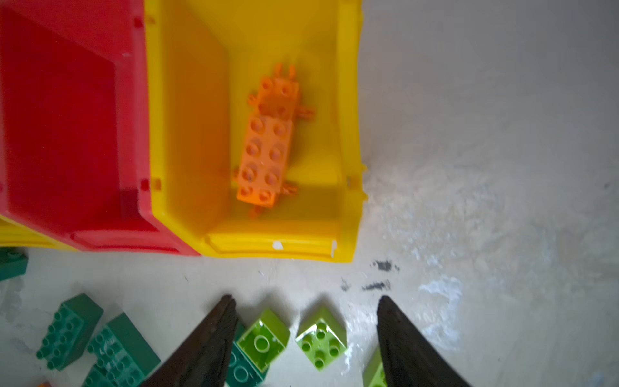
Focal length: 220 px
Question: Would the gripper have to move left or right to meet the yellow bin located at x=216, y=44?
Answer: left

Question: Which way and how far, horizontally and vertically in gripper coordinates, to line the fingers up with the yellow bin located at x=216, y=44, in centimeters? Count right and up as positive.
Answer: (-7.0, 10.7)

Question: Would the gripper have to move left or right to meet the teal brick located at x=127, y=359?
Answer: left

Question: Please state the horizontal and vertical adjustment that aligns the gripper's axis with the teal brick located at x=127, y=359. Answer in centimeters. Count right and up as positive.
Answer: (-17.1, -14.4)

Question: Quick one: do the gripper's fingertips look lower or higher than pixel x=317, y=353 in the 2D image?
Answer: higher

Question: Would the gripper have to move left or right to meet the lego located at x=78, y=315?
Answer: left

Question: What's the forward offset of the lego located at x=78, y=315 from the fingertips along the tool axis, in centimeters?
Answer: 8.3

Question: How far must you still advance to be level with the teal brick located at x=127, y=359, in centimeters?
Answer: 6.0

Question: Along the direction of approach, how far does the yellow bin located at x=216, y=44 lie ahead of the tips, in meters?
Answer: 0.145

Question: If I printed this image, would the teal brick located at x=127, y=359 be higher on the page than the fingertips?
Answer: no

